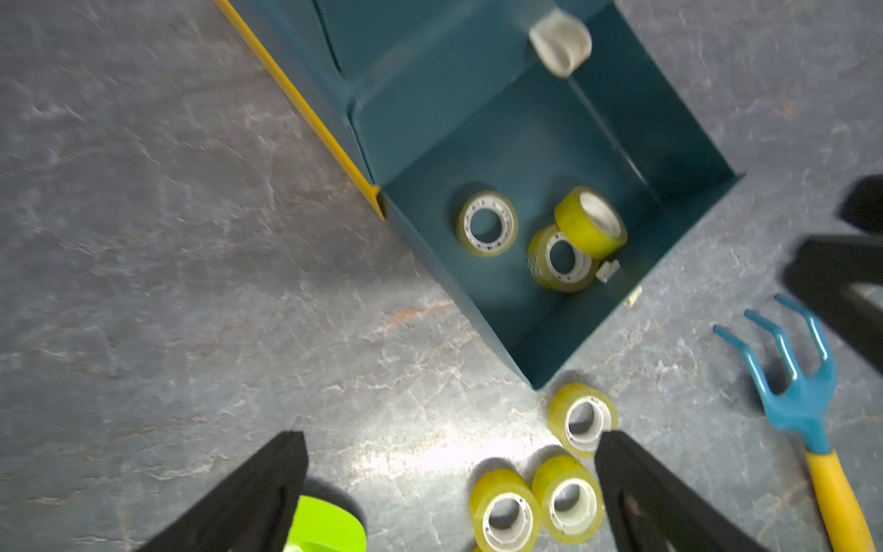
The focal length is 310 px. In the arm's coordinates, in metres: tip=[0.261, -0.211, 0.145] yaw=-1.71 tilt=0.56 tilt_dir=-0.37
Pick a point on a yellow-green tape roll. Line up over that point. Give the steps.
Yellow-green tape roll: at (575, 395)
Spot straight below the gripper: (419, 361)
Error right in the picture ≈ 0.112 m
Error up in the picture ≈ -0.024 m
Picture right, in the arm's axes = (cos(yaw), sin(yaw)) = (cos(-1.71), sin(-1.71)) = (-0.139, -0.990)
Picture up, in the arm's axes = (-sin(yaw), cos(yaw)) = (0.990, -0.139)
Move = error right × picture right + error up × picture up = 0.112 × (-0.139, -0.990) + (-0.024) × (0.990, -0.139) = (-0.039, -0.108) m
New position = tip + move = (0.261, -0.211) + (-0.039, -0.108) = (0.222, -0.319) m
Length of the move = √((-0.039)² + (-0.108)²) = 0.115 m
Already lined up (within 0.02 m)? 0.115 ≥ 0.02, so no
